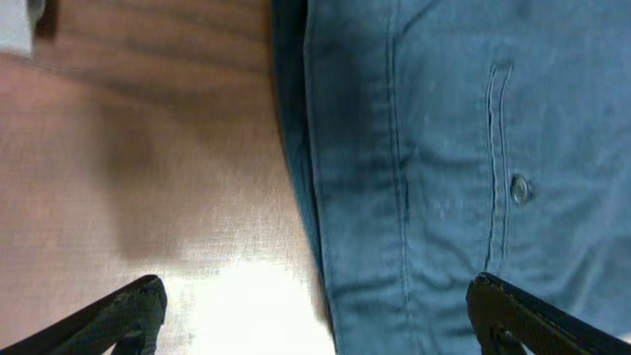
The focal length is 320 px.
Can you confirm whether the small button is to the right of the gripper?
a. No b. Yes
Answer:
b
If the gripper heads right from where it is now, is it moving toward the navy fabric near x=455, y=98?
a. Yes b. No
Answer:
a
